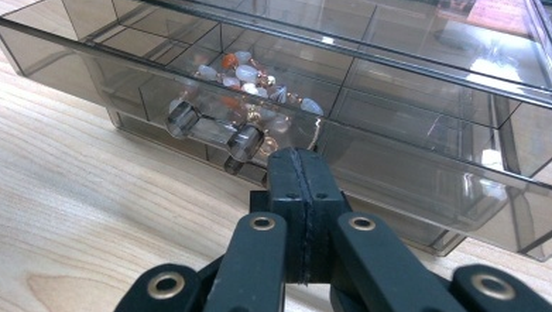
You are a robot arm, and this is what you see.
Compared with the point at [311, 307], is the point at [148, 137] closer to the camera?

no

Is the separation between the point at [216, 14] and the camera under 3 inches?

no

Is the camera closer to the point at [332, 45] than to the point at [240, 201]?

yes

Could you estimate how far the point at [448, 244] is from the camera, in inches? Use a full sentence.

The image puts the point at [448, 244] at a depth of 6.5 inches.

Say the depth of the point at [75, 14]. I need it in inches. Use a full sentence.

The range from the camera to the point at [75, 14] is 6.3 inches.

